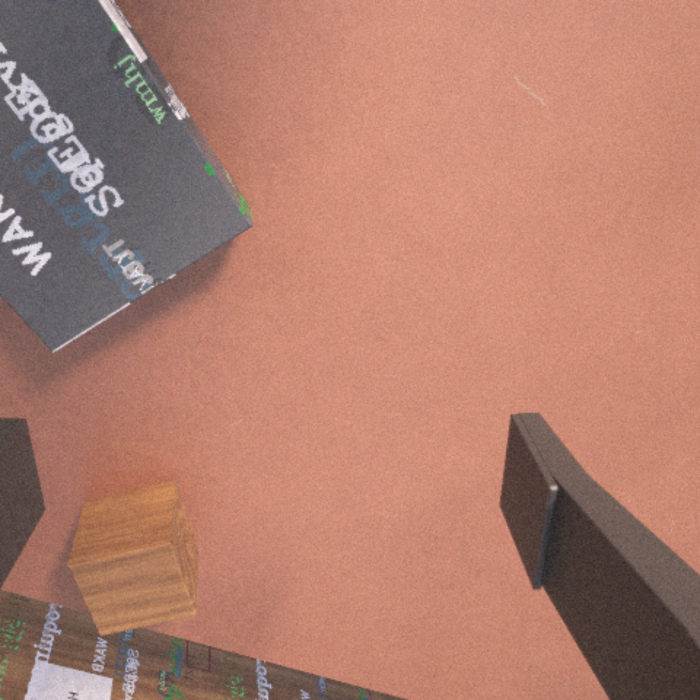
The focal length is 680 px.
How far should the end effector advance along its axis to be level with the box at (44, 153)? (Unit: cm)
about 7.4 centimetres

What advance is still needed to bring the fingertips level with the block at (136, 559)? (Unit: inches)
about 2.7 inches

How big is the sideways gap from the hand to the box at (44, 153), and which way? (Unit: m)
left by 0.065 metres

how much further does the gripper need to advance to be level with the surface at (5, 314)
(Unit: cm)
about 9.7 centimetres

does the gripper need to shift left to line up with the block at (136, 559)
yes

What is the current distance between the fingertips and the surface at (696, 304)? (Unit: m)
about 0.206 metres

